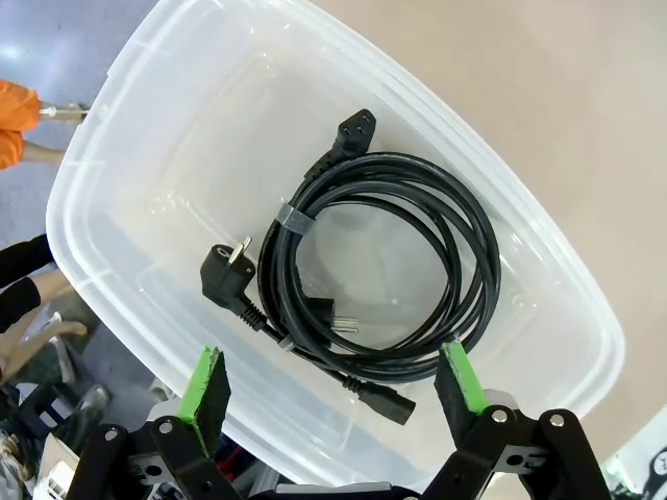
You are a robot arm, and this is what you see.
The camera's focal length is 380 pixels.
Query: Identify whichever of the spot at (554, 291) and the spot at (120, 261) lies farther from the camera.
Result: The spot at (554, 291)
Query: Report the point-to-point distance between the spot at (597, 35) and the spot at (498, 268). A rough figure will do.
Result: 22 centimeters
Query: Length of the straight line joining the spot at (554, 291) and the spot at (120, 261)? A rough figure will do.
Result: 34 centimeters
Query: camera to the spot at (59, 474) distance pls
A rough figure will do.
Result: 69 centimeters
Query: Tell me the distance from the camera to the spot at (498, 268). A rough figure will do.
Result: 23 centimeters
